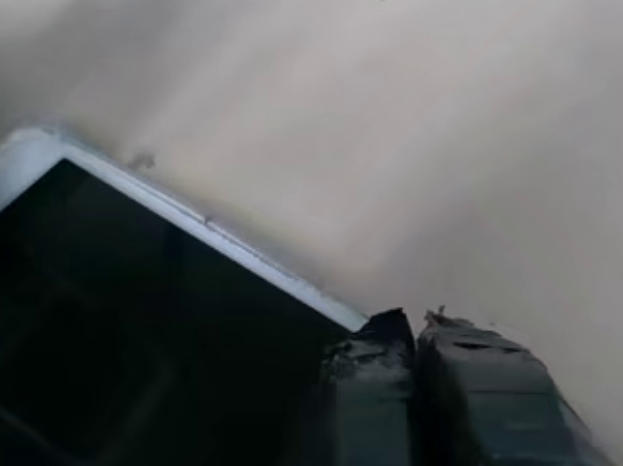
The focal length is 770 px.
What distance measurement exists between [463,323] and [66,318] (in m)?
0.066

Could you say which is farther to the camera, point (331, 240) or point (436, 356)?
point (331, 240)

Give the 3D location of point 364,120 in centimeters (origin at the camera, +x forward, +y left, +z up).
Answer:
(13.8, -1.0, 2.0)

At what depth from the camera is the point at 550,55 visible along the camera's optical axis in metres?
0.137

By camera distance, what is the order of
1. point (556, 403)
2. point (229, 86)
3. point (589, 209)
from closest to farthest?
1. point (556, 403)
2. point (589, 209)
3. point (229, 86)

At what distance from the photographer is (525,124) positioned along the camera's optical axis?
130 mm

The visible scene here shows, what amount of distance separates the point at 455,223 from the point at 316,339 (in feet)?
0.095

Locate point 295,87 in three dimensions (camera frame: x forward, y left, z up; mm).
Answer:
(148, 3, 27)

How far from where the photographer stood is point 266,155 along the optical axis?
139 mm

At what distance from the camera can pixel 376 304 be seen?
0.379 ft

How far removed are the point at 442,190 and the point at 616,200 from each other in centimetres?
2.7

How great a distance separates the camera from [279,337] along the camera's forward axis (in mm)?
116

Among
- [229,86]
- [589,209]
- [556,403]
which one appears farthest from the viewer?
[229,86]

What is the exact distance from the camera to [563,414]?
0.069 meters

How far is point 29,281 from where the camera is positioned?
0.434ft

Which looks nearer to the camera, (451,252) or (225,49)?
(451,252)

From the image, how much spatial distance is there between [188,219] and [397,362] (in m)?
0.065

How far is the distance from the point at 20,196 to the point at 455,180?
0.265 ft

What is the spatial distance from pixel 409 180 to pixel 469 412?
2.58 inches

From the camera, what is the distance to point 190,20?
0.555ft

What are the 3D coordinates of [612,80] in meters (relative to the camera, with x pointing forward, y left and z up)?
(0.131, -0.052, 0.026)

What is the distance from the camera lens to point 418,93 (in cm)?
13.9

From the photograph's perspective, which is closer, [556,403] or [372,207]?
[556,403]
